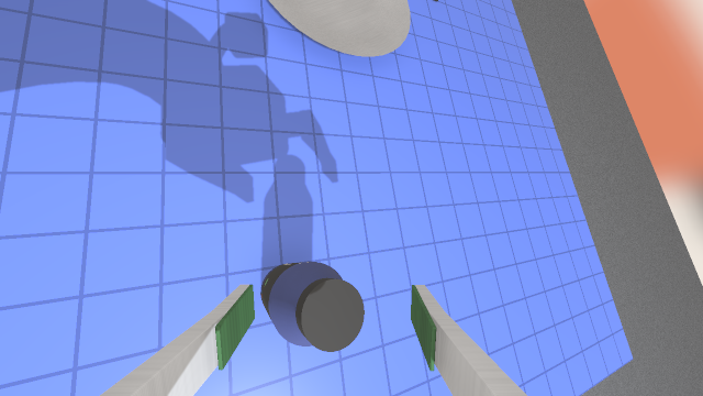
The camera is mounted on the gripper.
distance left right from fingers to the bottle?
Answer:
Left: 5 mm
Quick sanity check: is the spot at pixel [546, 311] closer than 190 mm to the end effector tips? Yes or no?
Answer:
No
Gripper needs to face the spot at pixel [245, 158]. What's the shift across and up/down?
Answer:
Left: 97 mm / up: 75 mm
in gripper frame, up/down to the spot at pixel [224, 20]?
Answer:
Up: 228 mm
